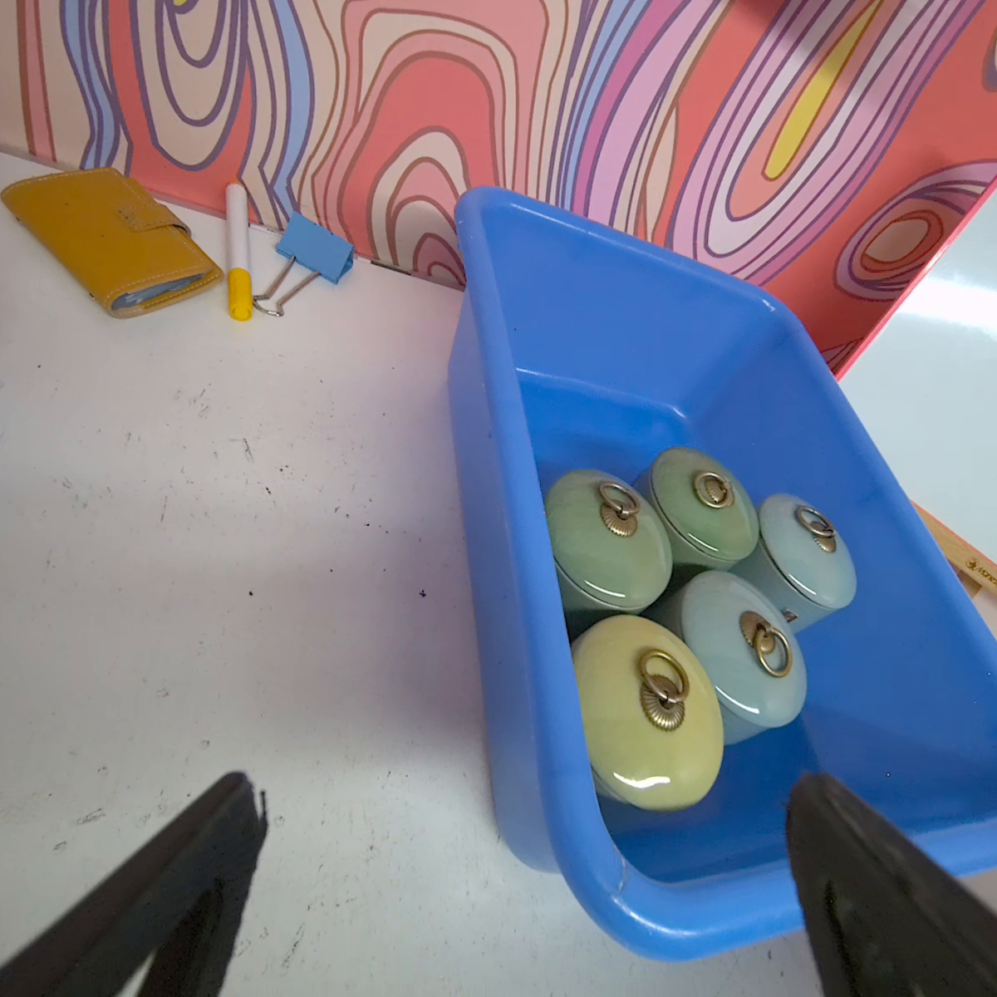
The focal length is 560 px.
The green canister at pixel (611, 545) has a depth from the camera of 11.1 in.
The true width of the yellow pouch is 4.2 in.
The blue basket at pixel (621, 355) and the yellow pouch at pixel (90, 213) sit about 15.3 in from each other.
